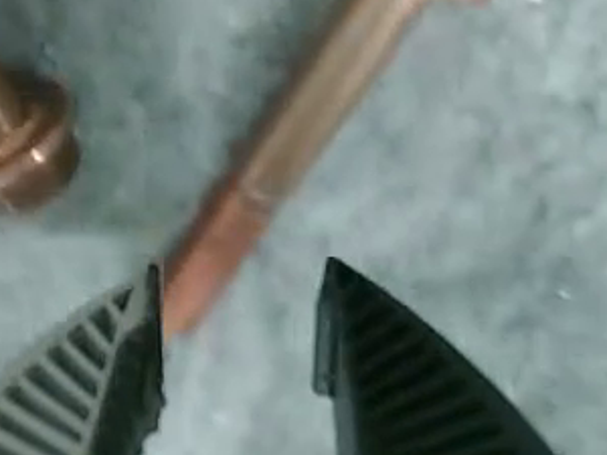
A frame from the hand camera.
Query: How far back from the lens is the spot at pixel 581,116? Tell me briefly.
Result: 0.135 metres.
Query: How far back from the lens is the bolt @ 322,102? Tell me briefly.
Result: 0.119 metres.
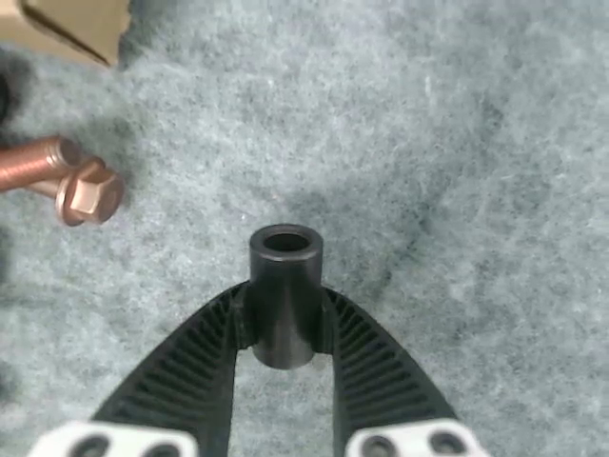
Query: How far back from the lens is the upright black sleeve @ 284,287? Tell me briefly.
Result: 0.107 metres.
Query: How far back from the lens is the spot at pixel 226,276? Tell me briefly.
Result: 0.133 metres.
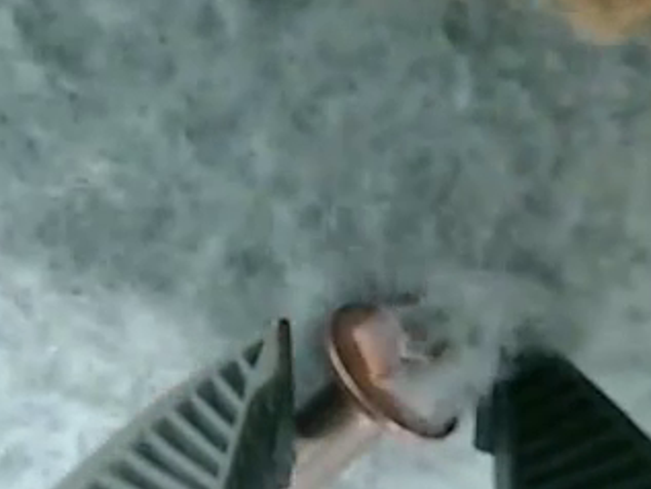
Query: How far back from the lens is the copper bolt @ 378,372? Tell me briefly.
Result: 0.134 metres.
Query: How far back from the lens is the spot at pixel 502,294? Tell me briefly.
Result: 0.130 metres.
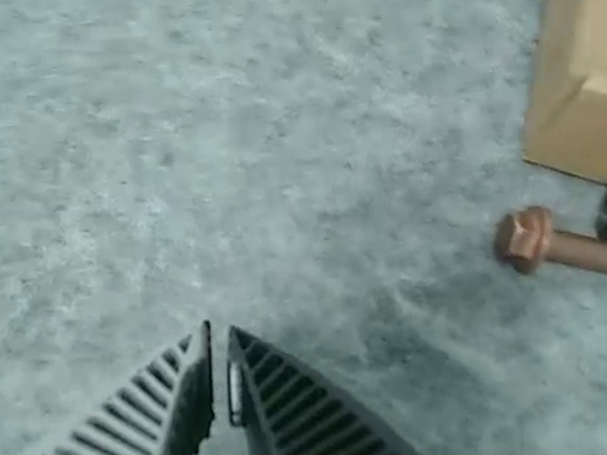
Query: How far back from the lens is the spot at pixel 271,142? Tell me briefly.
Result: 0.202 metres.
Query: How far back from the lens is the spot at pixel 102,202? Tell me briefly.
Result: 0.190 metres.
